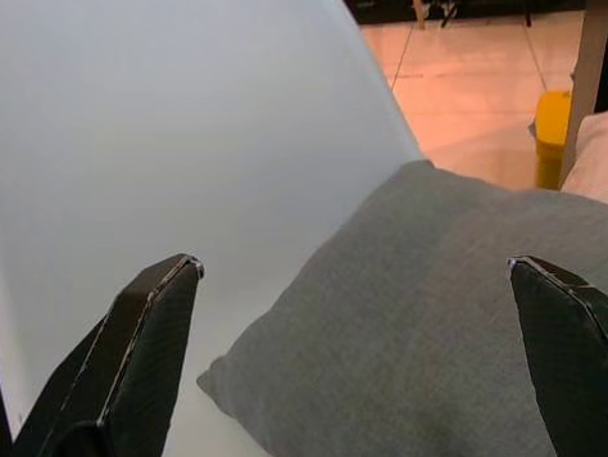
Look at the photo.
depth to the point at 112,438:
7 cm
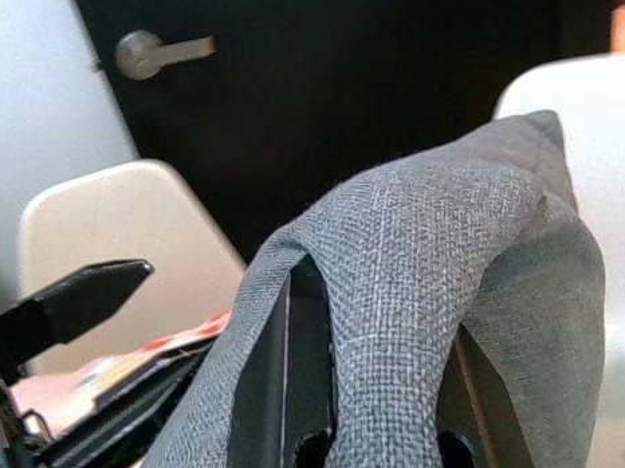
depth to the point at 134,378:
20 cm
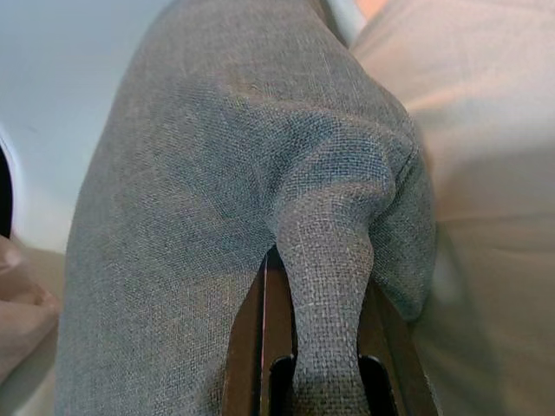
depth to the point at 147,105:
16 cm
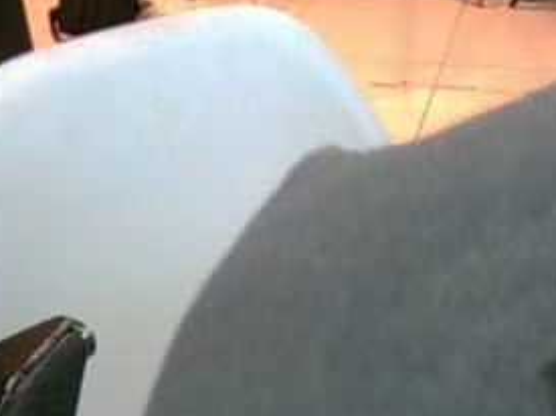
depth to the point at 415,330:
14 cm
